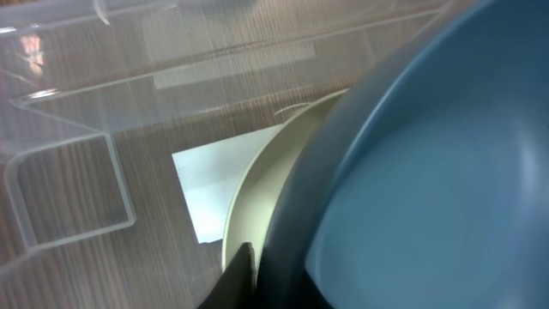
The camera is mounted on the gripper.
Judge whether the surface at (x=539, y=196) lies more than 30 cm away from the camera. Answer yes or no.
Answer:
no
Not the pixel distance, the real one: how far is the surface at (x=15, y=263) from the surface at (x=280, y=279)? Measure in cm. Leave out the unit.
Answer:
23.2
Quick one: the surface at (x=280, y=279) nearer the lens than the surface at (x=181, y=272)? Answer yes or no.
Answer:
yes
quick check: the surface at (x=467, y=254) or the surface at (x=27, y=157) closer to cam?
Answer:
surface at (x=467, y=254)
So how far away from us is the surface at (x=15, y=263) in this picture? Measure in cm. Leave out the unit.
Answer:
19.8
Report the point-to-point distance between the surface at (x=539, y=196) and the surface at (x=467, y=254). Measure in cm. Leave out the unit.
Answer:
4.3
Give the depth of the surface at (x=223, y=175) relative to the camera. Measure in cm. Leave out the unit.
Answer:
21.2
